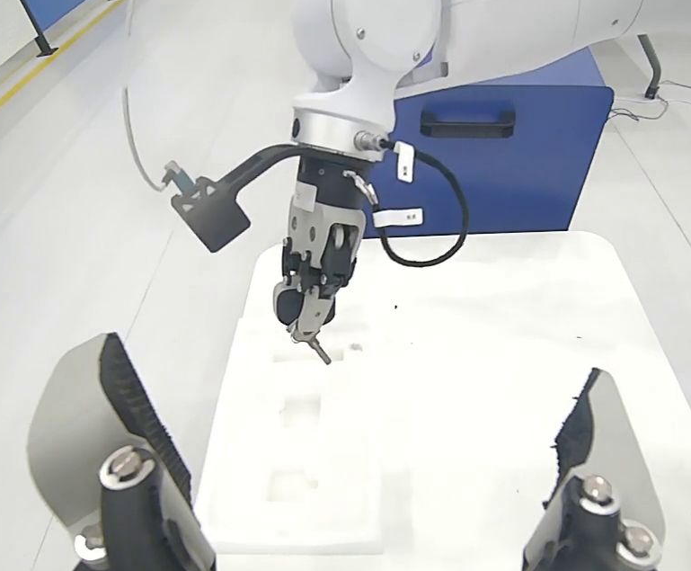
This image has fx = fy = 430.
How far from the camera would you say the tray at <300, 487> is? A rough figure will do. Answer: Close to 45 cm.
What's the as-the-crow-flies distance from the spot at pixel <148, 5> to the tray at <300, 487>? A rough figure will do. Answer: roughly 520 cm
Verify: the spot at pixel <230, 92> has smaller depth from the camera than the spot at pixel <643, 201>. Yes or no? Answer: no
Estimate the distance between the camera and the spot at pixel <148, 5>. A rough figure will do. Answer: That's 440 cm.
